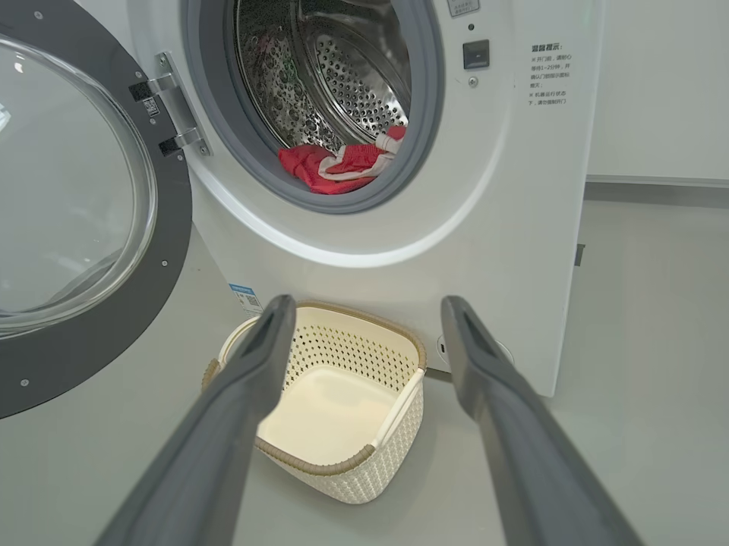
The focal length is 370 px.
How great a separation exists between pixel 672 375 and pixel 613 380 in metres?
0.073

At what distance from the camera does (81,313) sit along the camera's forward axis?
404mm

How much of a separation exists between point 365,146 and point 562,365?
42.5 cm

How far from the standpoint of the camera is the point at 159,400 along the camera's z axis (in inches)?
25.83

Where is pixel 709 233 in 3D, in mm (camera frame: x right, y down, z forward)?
(654, -76, 708)

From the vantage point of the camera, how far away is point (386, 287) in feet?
1.642

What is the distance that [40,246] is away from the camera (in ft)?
1.305

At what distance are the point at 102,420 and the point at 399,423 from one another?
1.919 ft

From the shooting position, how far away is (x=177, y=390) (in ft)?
2.202

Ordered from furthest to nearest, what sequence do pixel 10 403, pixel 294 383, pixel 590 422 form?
pixel 294 383 → pixel 590 422 → pixel 10 403

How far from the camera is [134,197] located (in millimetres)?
458

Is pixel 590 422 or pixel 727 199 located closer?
pixel 590 422

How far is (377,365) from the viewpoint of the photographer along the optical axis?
1.819 feet

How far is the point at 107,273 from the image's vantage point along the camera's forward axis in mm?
434

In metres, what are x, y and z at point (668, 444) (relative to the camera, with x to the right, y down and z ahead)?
(0.355, 0.199, 0.418)

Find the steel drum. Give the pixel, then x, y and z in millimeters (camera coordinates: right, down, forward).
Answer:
(355, 69), at (-18, -350, 662)

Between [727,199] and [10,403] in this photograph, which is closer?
[10,403]

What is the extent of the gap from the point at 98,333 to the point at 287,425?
28.9cm
